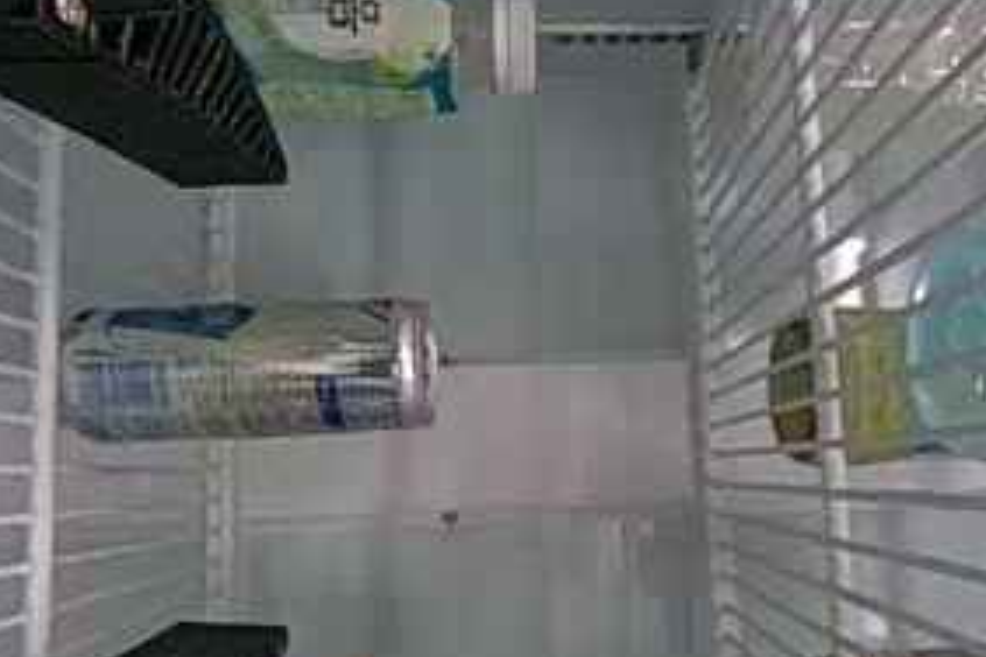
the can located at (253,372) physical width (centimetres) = 5
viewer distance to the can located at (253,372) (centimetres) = 27
